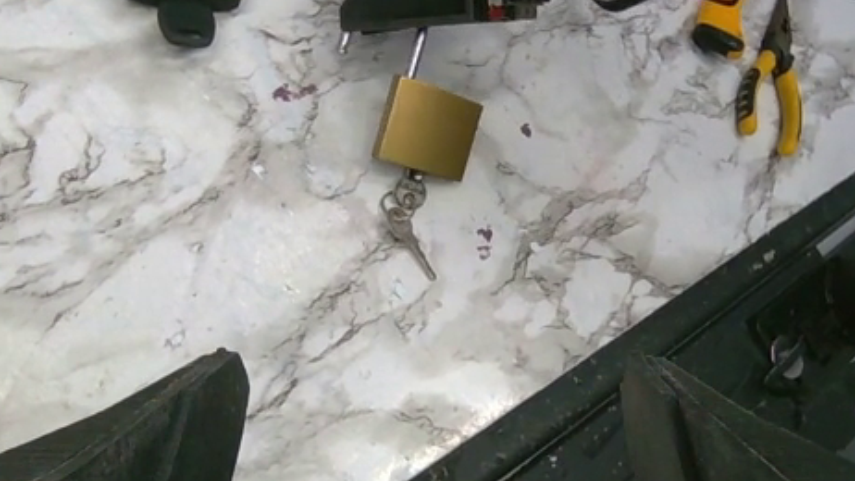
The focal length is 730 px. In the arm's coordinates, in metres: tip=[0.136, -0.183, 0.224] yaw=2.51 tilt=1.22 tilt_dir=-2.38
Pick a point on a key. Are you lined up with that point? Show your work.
Key: at (396, 215)
Where the gripper would land, going straight down: (247, 450)
Error right in the image ≈ 0.069 m
Error up in the image ≈ 0.128 m
Image right, in the arm's axes = (cos(yaw), sin(yaw)) = (cos(2.51), sin(2.51)) = (-0.807, 0.590)
Image up, in the arm's axes = (-sin(yaw), cos(yaw)) = (-0.590, -0.807)
Move = error right × image right + error up × image up = 0.069 × (-0.807, 0.590) + 0.128 × (-0.590, -0.807) = (-0.131, -0.063) m
Goal = tip + move = (0.136, -0.183) + (-0.131, -0.063) = (0.005, -0.246) m
Distance to move = √((-0.131)² + (-0.063)²) = 0.145 m
Lined up (within 0.02 m)? 0.145 ≥ 0.02, so no
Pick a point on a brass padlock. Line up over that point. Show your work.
Brass padlock: at (430, 123)
Where the gripper would land, going straight down: (247, 450)
Error right in the image ≈ 0.077 m
Error up in the image ≈ 0.174 m
Image right, in the arm's axes = (cos(yaw), sin(yaw)) = (cos(2.51), sin(2.51)) = (-0.807, 0.590)
Image up, in the arm's axes = (-sin(yaw), cos(yaw)) = (-0.590, -0.807)
Move = error right × image right + error up × image up = 0.077 × (-0.807, 0.590) + 0.174 × (-0.590, -0.807) = (-0.165, -0.095) m
Goal = tip + move = (0.136, -0.183) + (-0.165, -0.095) = (-0.029, -0.278) m
Distance to move = √((-0.165)² + (-0.095)²) = 0.190 m
Lined up before the move (within 0.02 m)? 0.190 ≥ 0.02, so no
